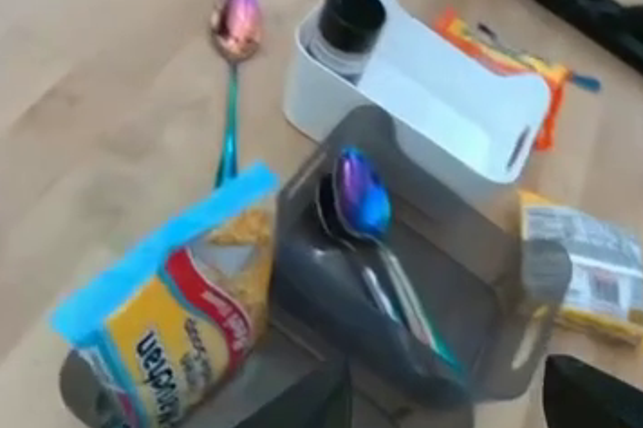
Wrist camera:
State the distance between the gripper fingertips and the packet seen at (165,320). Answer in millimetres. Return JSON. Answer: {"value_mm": 193}
